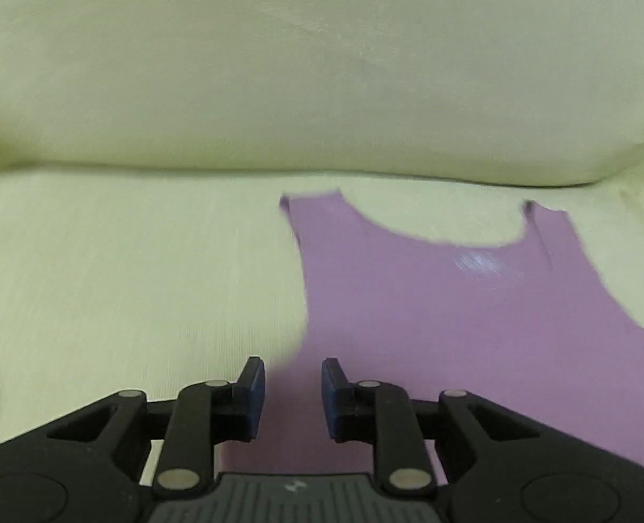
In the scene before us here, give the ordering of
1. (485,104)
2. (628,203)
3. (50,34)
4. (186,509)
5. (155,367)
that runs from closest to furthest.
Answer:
(186,509)
(155,367)
(50,34)
(485,104)
(628,203)

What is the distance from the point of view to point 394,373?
21.2cm

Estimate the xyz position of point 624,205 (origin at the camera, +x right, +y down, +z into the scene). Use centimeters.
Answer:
(39.6, -7.5, 39.7)

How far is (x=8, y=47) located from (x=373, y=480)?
1.407 feet

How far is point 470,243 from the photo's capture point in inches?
11.83

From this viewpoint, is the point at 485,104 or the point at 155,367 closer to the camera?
the point at 155,367

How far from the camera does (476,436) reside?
2.80 inches

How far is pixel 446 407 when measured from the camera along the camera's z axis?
89mm

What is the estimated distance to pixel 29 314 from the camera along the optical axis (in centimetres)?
21.9

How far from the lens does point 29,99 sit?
0.934 ft

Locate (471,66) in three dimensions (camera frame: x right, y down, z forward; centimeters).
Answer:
(13.6, -17.5, 30.5)

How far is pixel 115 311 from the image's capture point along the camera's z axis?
9.10 inches

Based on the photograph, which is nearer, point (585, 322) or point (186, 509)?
point (186, 509)

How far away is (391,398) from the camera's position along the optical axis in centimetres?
9.8

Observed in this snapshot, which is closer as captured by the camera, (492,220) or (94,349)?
(94,349)

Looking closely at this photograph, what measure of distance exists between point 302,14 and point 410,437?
0.994ft

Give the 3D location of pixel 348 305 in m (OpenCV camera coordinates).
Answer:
(0.017, 0.027, 0.245)

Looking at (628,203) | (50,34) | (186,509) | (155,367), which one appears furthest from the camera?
(628,203)

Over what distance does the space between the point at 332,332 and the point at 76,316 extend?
16.9 cm

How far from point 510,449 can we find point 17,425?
0.240 meters

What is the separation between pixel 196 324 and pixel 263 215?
0.111m

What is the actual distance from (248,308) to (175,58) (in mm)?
220

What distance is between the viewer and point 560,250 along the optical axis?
30.8 centimetres
